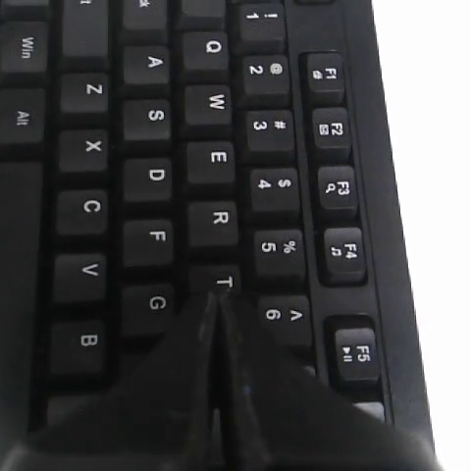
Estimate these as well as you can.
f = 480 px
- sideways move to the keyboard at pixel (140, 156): 2 cm to the left
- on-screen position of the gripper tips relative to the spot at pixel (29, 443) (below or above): above
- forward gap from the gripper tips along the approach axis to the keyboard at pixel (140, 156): 5 cm
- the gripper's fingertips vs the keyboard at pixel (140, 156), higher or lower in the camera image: lower
